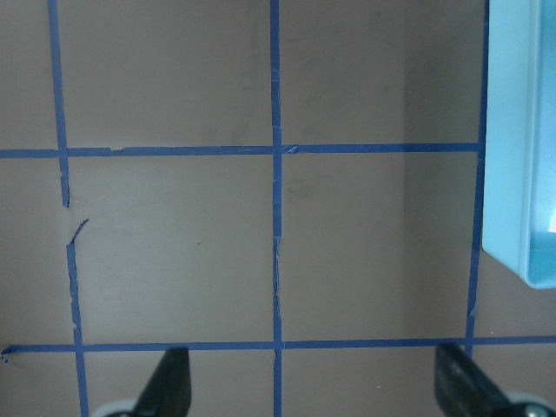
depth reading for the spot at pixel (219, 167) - 0.468 m
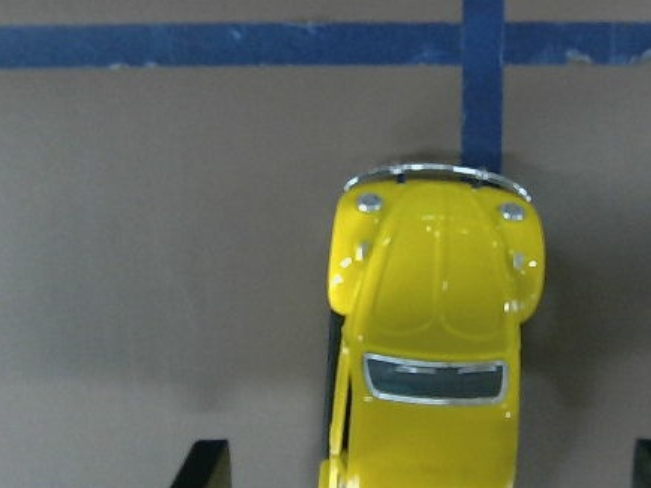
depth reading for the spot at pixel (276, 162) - 0.169 m
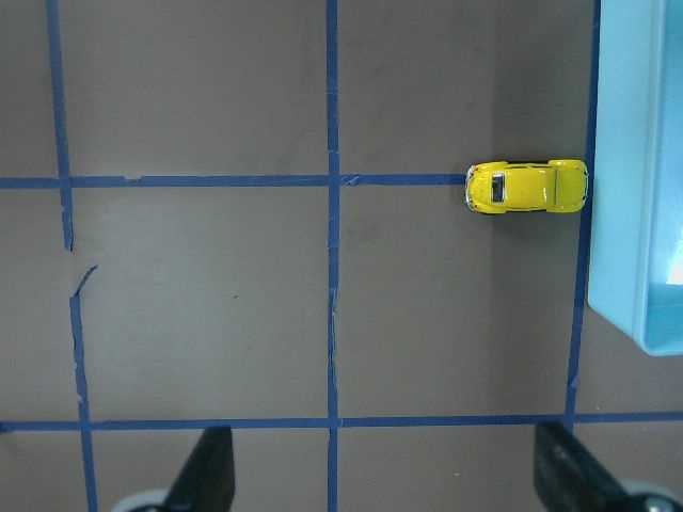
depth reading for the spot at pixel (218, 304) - 0.476 m
